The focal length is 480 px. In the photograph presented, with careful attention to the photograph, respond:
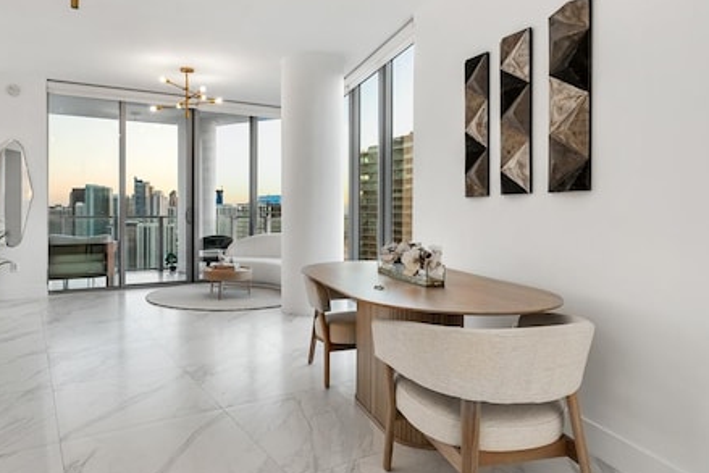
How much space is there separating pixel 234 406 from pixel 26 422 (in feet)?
3.53

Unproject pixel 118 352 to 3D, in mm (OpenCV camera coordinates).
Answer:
(-1819, 893, 3547)

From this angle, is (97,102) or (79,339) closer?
(79,339)

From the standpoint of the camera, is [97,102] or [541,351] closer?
[541,351]

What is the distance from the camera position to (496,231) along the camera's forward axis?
2983 millimetres

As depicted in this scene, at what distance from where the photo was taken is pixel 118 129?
6.10 meters

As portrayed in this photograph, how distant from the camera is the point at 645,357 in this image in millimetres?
2158

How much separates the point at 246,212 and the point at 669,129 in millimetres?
6018

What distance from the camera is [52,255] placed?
5.80 m

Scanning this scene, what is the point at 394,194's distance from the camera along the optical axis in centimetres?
507

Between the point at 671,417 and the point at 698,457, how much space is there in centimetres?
15

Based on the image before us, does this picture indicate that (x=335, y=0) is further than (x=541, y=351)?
Yes

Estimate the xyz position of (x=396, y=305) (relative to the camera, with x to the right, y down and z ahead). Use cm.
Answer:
(16, 28, 203)

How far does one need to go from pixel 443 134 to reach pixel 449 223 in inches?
25.1

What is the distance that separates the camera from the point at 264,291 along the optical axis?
20.7 feet

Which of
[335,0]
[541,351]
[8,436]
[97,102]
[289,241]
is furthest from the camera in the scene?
[97,102]

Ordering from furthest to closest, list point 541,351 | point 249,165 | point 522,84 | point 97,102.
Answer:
point 249,165 > point 97,102 > point 522,84 > point 541,351

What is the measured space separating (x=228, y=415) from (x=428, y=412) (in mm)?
1239

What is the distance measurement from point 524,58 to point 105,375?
3194mm

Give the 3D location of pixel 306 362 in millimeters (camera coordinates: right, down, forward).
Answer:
(-372, 915, 3561)

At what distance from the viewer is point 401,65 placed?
4.83m

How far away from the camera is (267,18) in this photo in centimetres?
393

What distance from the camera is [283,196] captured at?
16.5 ft
